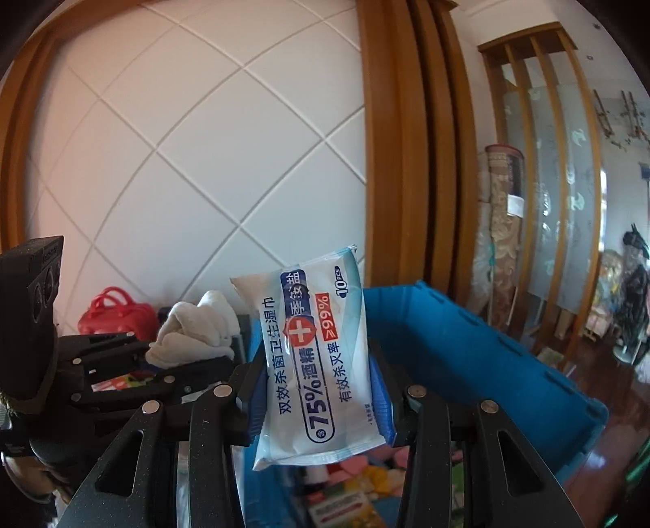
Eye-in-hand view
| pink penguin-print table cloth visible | 0 |
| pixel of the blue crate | column 487, row 358 |
